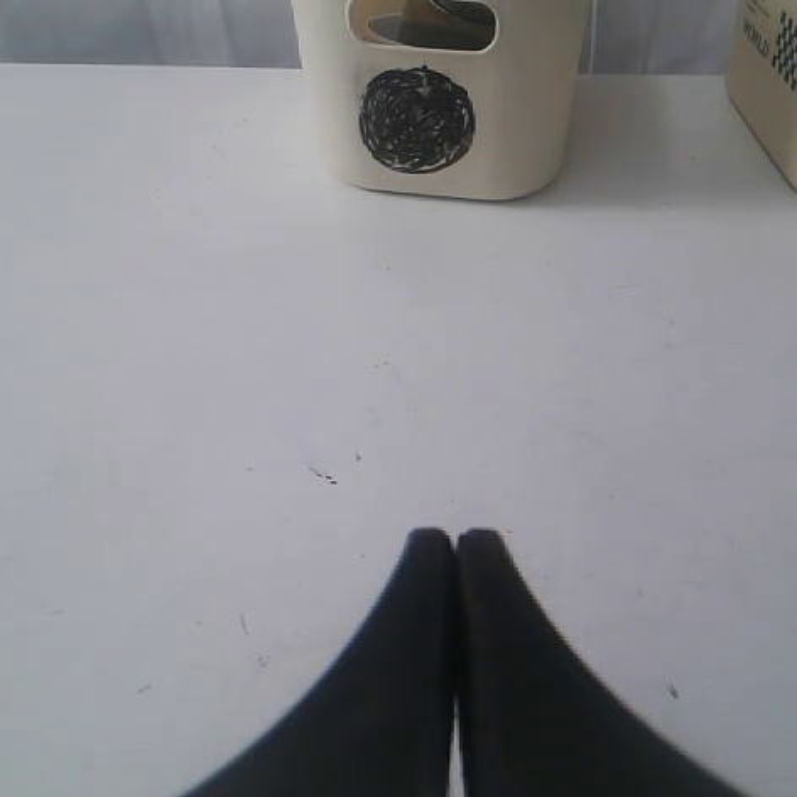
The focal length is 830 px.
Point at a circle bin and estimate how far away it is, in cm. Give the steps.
Position in the image: (448, 119)
Edge pixels: (314, 99), (571, 99)
Size in pixels = 571 - 314 = 257 px
Actual size: about 14.7 cm
Depth = focal length * actual size / size in pixels = 830 * 14.7 / 257 = 47.5 cm
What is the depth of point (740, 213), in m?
0.504
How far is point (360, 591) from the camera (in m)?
0.285
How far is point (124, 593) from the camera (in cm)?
28.3
